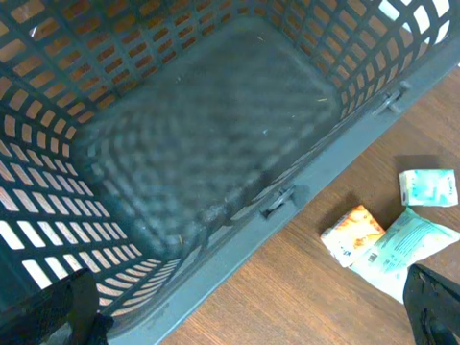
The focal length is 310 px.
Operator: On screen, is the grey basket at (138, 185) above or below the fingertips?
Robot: above
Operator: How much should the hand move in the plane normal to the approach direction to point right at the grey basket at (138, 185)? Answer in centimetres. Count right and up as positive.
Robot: (-14.7, -11.7)
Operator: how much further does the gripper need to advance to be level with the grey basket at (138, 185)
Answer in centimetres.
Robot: 27.9
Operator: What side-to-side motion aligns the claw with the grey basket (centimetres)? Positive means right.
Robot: -14.7
